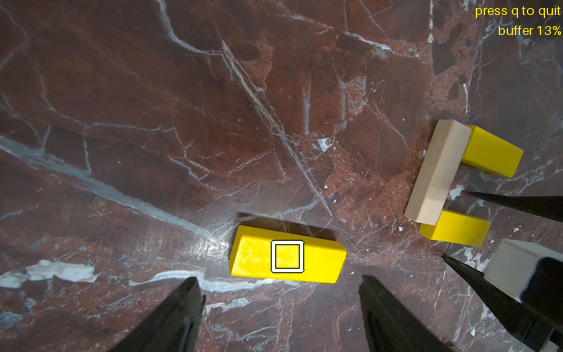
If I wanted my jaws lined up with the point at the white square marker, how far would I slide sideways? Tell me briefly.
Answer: That's 0.2 inches right.
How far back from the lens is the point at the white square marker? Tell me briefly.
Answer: Around 5.7 inches.
